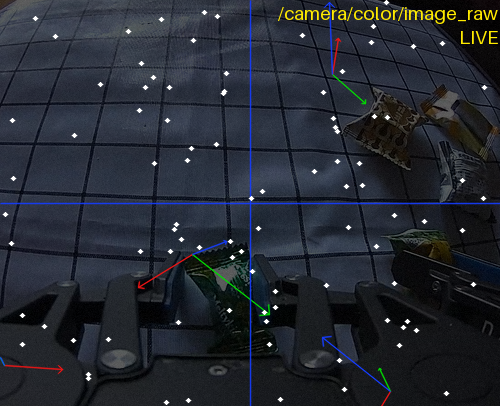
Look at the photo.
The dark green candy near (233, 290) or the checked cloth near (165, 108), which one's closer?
The dark green candy.
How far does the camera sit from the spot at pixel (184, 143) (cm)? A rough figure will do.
20 cm.
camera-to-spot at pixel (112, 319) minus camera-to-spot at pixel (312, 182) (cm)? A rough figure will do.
-13 cm.
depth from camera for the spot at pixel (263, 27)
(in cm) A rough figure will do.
27 cm.
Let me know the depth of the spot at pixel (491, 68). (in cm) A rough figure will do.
31 cm.
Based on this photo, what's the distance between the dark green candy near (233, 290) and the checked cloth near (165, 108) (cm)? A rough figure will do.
13 cm.
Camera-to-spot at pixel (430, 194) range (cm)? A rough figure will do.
22 cm.
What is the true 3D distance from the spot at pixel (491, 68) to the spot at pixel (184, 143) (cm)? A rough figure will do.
38 cm.
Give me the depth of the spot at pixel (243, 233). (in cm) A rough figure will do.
18 cm.
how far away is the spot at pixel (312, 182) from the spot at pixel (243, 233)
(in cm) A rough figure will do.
6 cm.
